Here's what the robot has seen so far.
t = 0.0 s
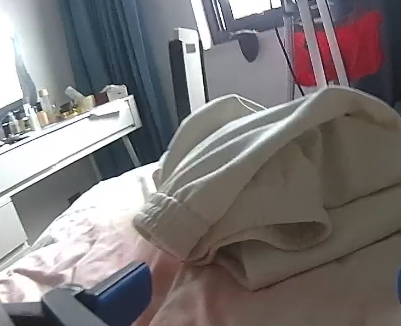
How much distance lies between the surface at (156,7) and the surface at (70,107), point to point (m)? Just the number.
0.67
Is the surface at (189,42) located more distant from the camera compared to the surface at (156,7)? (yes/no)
No.
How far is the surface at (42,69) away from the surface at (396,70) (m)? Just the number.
1.74
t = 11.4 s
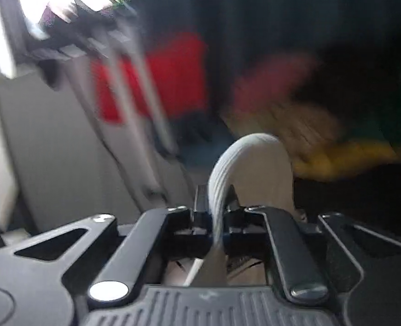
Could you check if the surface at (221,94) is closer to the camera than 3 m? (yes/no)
Yes.
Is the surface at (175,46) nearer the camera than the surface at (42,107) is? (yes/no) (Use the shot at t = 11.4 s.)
Yes.
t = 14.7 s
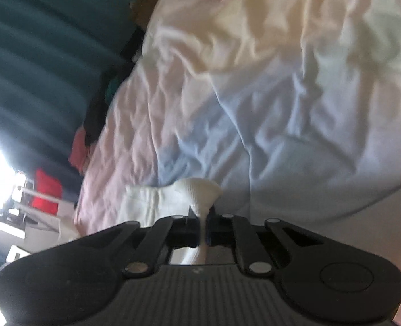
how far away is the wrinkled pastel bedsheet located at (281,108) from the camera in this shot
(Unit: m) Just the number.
0.19
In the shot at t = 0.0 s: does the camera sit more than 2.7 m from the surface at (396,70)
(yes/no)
No.
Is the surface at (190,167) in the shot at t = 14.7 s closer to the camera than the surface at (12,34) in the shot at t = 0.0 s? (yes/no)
Yes.
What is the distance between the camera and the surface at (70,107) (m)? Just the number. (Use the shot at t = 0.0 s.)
1.91
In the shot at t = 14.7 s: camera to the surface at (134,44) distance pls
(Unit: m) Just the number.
1.34
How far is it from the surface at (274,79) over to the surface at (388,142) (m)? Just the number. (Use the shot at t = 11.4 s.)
0.42
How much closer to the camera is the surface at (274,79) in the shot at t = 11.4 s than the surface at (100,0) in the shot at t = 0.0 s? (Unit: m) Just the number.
1.05
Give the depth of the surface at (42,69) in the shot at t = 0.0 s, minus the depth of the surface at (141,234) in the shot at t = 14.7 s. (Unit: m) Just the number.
1.98
